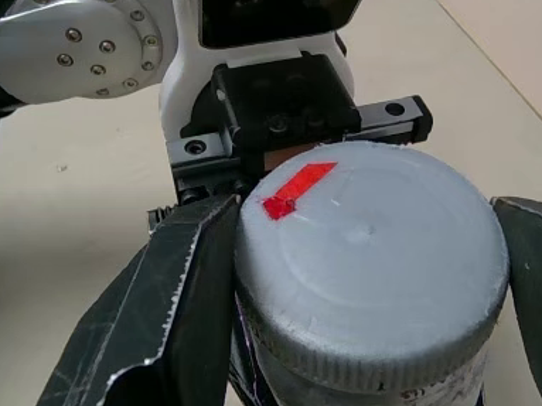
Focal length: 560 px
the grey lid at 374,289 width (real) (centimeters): 4.4
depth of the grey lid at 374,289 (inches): 3.4
